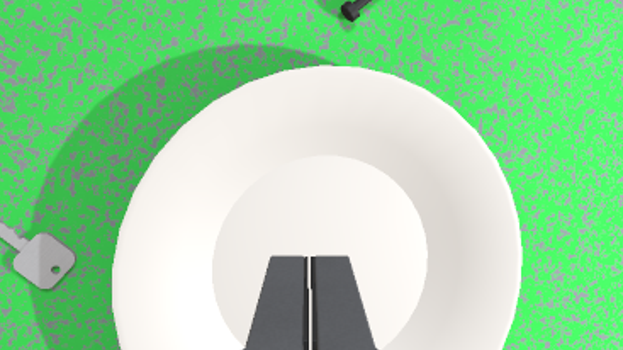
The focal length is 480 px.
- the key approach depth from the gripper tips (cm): 7.7
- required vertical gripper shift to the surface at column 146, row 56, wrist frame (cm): up 5.6
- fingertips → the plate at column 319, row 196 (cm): 10.8
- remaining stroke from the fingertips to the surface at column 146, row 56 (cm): 10.5
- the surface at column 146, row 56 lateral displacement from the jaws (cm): left 7.4
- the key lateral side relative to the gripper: left
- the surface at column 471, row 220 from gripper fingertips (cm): 14.0
